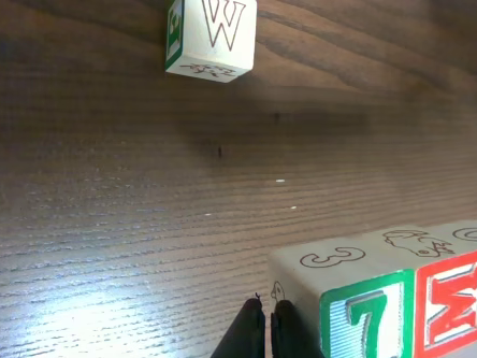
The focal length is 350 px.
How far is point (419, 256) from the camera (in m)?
0.095
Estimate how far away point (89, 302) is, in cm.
15.2
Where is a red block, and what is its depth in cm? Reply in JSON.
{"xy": [452, 280], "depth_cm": 9.4}
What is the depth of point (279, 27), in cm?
18.7
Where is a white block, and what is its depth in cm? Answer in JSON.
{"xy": [211, 25], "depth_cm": 13.7}
